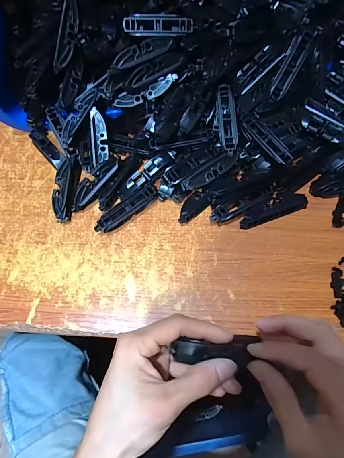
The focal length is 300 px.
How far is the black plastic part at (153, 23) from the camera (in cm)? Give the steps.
Opposite edges: (122, 24), (193, 25)
Real span ≈ 7.7 cm
Apparent span = √((193 − 122)² + (25 − 24)²) = 71 px
Depth = focal length × real span ÷ apparent span = 300 × 7.7 ÷ 71 = 32.5 cm
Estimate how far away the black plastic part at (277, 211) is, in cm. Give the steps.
Opposite edges: (239, 223), (306, 198)
Real span ≈ 8.2 cm
Apparent span = √((306 − 239)² + (223 − 198)²) = 72 px
Depth = focal length × real span ÷ apparent span = 300 × 8.2 ÷ 72 = 34.2 cm
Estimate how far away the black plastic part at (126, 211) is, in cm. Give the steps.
Opposite edges: (96, 231), (156, 188)
Real span ≈ 8.5 cm
Apparent span = √((156 − 96)² + (231 − 188)²) = 74 px
Depth = focal length × real span ÷ apparent span = 300 × 8.5 ÷ 74 = 34.5 cm
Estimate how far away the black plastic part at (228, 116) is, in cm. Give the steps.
Opposite edges: (223, 84), (230, 155)
Real span ≈ 8.0 cm
Apparent span = √((230 − 223)² + (155 − 84)²) = 71 px
Depth = focal length × real span ÷ apparent span = 300 × 8.0 ÷ 71 = 33.8 cm
